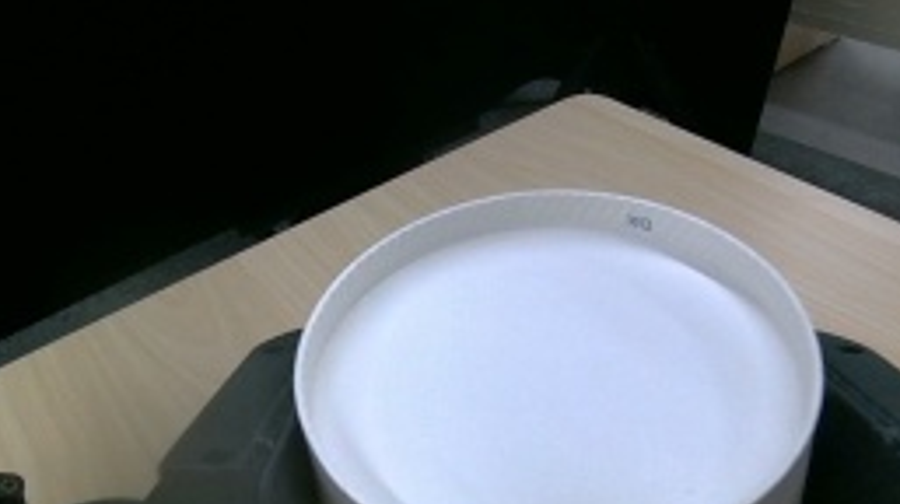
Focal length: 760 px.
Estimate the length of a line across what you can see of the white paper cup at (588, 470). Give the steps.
Actual size ~ 4.6 cm
Edges: (320, 470), (803, 470)
Apparent size = 803 - 320 = 483 px
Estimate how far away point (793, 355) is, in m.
0.082
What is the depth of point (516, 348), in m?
0.086
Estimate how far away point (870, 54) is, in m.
2.042
